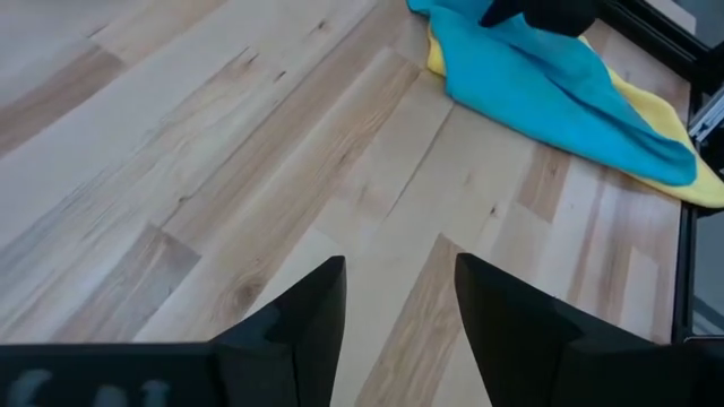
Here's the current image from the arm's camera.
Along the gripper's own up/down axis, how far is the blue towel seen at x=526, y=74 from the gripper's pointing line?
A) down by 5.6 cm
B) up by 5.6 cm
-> B) up by 5.6 cm
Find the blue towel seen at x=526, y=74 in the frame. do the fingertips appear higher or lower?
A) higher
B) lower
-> B) lower
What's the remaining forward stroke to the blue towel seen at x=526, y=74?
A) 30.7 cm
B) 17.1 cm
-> A) 30.7 cm
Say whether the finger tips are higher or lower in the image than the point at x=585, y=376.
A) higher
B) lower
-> A) higher
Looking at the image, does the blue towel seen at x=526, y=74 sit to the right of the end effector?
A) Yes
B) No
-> A) Yes
